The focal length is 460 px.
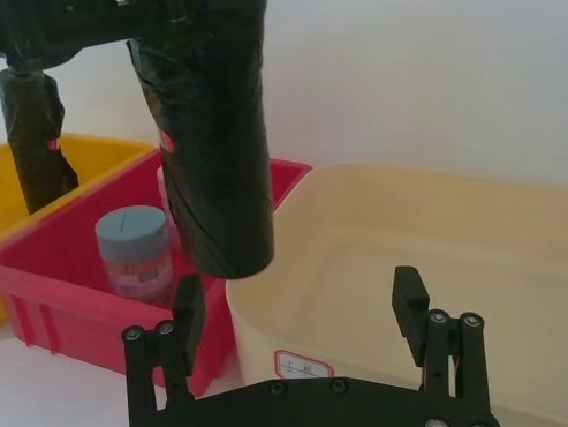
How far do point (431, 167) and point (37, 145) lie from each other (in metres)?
0.40

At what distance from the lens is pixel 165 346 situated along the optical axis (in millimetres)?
143

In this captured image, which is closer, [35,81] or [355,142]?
[35,81]

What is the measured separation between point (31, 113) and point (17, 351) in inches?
8.53

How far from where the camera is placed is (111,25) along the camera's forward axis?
109 millimetres

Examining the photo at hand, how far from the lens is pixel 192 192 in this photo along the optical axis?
142 mm

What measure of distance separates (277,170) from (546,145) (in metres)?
0.27

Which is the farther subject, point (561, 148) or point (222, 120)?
point (561, 148)

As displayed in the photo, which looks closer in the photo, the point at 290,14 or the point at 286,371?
the point at 286,371

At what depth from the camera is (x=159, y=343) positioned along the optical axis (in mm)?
145

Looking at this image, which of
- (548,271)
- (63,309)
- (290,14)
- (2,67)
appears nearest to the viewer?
(63,309)

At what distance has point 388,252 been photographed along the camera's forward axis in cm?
44.0

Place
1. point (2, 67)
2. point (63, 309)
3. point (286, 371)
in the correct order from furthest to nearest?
point (2, 67)
point (63, 309)
point (286, 371)

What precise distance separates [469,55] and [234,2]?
0.38 metres

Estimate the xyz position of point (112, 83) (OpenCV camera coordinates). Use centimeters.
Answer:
(-21.7, -16.4, 56.2)

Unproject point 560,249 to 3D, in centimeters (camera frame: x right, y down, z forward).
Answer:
(24.8, 3.2, 40.7)

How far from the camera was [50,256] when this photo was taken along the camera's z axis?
36.2cm

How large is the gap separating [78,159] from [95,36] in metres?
0.46

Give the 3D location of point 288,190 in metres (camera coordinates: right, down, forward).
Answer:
(0.004, -0.019, 0.385)

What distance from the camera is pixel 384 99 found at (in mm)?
468

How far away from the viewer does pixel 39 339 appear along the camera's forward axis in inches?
12.95

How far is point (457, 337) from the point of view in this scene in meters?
0.15

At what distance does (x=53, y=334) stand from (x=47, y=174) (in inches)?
7.90
